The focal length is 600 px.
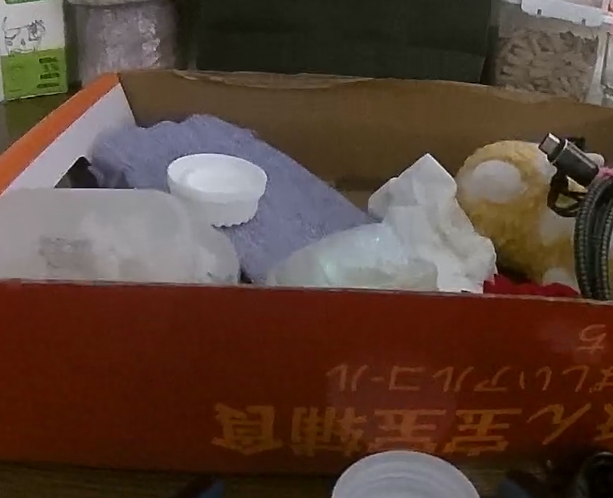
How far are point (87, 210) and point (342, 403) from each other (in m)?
0.086

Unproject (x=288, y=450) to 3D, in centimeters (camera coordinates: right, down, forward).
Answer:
(-0.6, 5.6, 16.2)

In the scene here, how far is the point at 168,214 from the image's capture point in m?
0.157

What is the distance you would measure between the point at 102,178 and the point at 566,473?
0.227 meters

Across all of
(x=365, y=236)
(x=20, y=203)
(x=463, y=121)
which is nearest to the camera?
(x=20, y=203)

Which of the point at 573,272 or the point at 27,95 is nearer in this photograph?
the point at 573,272

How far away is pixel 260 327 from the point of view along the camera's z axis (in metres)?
0.137

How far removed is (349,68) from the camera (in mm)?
521

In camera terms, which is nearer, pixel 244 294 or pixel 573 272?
pixel 244 294

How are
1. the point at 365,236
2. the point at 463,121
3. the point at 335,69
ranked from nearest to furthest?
the point at 365,236, the point at 463,121, the point at 335,69

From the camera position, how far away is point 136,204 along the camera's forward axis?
0.518 feet

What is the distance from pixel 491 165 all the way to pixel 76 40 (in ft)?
1.565

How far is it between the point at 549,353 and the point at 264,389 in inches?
2.89

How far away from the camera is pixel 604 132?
0.344 meters

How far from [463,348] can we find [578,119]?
0.261 metres

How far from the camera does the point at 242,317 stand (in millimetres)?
136

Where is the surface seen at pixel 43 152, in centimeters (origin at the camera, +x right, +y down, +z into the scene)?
(-10.8, -4.2, 22.9)

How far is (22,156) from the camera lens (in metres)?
0.213

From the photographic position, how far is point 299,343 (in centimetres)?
14.0

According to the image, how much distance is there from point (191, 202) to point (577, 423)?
16.2 centimetres

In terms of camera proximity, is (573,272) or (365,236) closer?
(365,236)

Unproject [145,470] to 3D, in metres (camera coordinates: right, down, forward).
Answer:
(-0.050, 0.065, 0.168)

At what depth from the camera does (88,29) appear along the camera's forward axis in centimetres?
53.6
